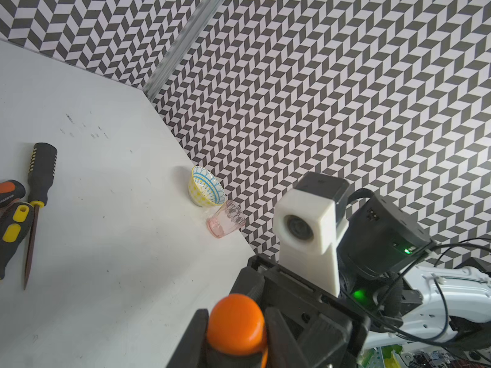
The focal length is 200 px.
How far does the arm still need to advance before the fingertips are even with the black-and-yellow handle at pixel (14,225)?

124 millimeters

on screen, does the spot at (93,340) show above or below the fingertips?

below

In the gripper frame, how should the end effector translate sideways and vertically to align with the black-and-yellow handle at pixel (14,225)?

left: 230 millimeters, down: 40 millimeters

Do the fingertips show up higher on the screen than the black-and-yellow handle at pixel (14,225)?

no

